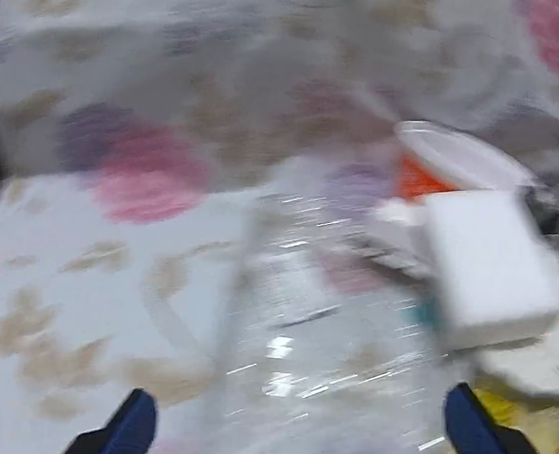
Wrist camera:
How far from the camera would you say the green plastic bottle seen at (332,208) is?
I'd need a view that shows the green plastic bottle, and this one doesn't.
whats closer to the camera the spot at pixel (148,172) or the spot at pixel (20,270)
The spot at pixel (20,270) is closest.
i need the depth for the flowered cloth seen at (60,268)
I'd say 26.6 cm.
